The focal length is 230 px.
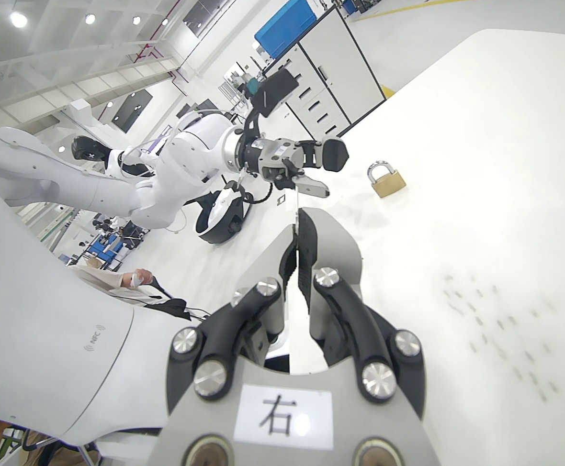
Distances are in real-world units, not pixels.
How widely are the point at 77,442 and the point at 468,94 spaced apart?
809 millimetres

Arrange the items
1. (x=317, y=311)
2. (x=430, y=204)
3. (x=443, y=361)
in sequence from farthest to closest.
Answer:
(x=430, y=204) > (x=443, y=361) > (x=317, y=311)

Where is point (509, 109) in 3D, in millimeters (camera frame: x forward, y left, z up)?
(268, -301, 163)

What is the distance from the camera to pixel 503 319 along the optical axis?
0.174 meters

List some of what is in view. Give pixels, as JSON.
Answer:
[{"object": "blue panel", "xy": [285, 23]}]

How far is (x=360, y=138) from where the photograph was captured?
0.512 metres

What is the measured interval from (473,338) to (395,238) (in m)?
0.140

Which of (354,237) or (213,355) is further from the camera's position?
(354,237)

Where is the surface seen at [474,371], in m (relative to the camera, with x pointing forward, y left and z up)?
(0.172, -0.154, -0.111)

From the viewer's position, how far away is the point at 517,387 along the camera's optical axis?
0.147m

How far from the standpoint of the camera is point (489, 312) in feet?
0.604

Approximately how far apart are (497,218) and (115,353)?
20.57 inches

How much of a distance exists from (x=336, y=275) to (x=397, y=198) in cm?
29.5

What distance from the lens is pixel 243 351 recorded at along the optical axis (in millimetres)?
73

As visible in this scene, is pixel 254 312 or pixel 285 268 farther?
pixel 285 268

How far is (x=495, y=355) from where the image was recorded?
0.545 ft

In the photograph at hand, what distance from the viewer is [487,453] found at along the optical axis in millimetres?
140

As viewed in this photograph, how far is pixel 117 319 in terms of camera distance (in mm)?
372
